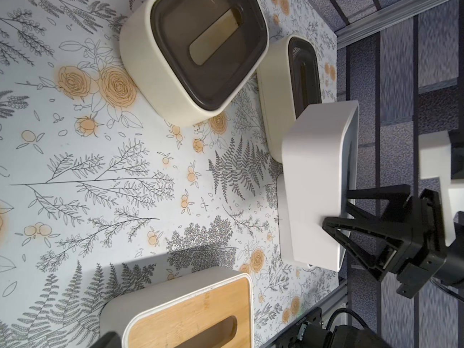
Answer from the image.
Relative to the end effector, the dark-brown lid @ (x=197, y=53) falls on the left.
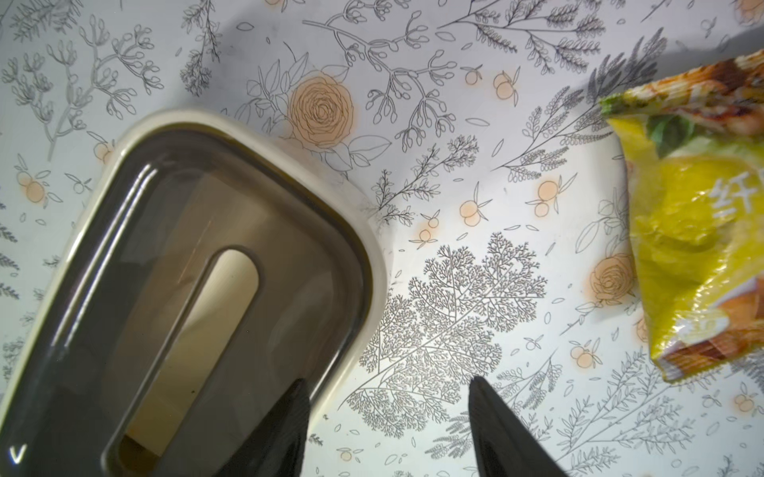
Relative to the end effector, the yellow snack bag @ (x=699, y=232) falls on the right.
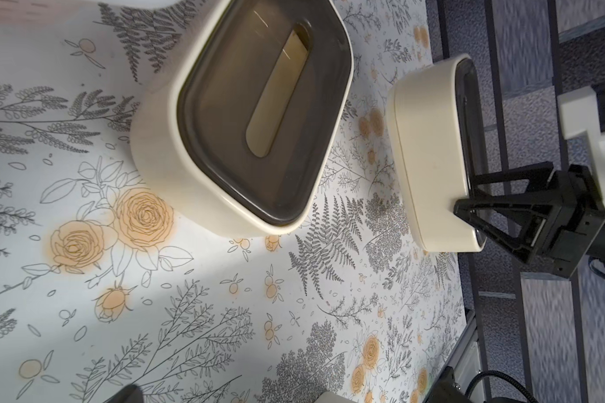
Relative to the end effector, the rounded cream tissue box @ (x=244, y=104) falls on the left.
